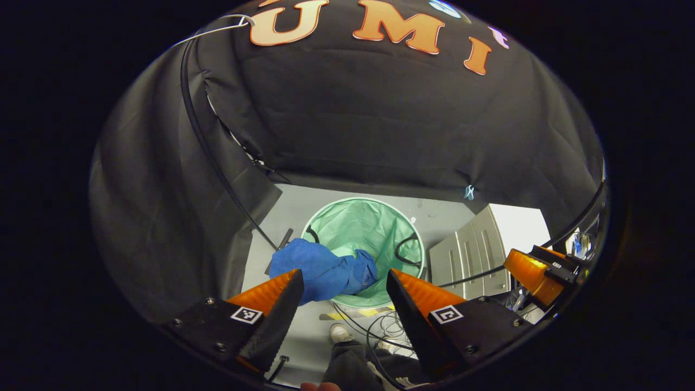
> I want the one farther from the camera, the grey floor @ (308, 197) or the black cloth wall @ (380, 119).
The grey floor
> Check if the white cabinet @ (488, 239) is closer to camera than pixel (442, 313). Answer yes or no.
No
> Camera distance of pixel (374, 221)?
70.4 centimeters
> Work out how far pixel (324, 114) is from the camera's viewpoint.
70.7 centimeters
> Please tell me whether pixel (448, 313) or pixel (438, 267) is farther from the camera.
Pixel (438, 267)
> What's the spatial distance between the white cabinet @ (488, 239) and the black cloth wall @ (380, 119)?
73.9 centimeters
